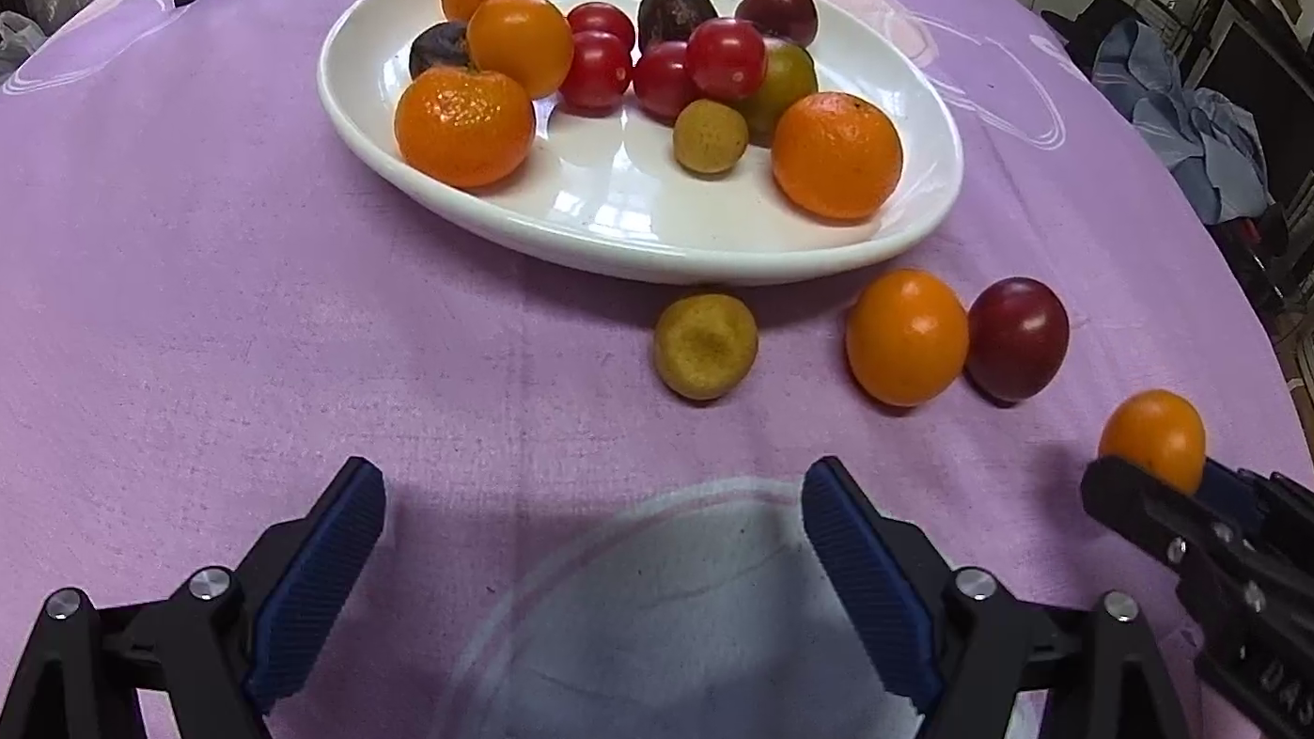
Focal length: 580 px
the yellow-green fruit at <707, 335> real width: 25 millimetres.
camera proximity the white plate at <602, 199> vs the yellow-green fruit at <707, 335>: The yellow-green fruit.
the orange fruit at <837, 152> z-depth: 164 millimetres.
